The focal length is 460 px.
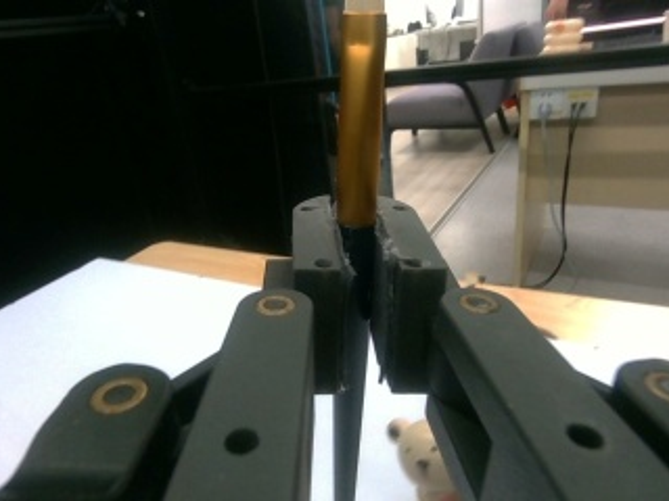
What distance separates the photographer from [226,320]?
1.441 ft

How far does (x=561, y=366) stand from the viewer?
0.202ft

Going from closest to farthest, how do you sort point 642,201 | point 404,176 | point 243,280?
1. point 243,280
2. point 642,201
3. point 404,176

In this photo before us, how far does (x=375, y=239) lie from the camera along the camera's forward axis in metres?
0.099

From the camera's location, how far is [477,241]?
2.029 m

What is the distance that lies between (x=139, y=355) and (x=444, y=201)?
7.455 ft

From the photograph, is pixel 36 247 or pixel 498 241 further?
pixel 498 241

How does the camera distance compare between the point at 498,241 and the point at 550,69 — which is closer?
the point at 550,69

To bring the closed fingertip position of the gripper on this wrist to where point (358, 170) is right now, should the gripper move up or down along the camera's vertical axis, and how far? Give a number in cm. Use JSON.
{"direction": "up", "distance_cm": 2.3}

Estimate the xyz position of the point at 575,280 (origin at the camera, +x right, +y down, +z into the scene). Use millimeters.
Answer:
(868, 109, 1665)

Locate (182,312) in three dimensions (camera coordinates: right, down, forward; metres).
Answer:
(-0.158, 0.064, 0.466)

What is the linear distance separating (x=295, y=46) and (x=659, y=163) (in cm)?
106.3

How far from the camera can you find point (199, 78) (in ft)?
4.673

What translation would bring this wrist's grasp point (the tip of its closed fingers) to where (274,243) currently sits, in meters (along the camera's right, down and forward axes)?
(-0.215, -0.032, 1.479)

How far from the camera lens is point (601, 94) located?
1.259 m

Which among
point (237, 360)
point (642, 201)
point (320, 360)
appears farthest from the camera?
point (642, 201)

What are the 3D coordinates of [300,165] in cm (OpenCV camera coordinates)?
(-11.6, -28.0, 150.3)

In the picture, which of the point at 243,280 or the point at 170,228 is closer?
the point at 243,280

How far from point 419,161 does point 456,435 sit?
3.311 m

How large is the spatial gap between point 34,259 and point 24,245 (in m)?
0.049

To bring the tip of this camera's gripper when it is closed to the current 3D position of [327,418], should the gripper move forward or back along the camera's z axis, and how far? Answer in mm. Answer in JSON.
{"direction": "forward", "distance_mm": 201}

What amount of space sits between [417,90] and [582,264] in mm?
2029

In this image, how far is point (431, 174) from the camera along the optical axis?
9.743 feet

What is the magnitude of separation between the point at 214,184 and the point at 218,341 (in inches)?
49.27

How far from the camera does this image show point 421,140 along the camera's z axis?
3804mm

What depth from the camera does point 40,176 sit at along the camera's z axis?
1.180 m

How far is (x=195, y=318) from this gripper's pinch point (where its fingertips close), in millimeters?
374
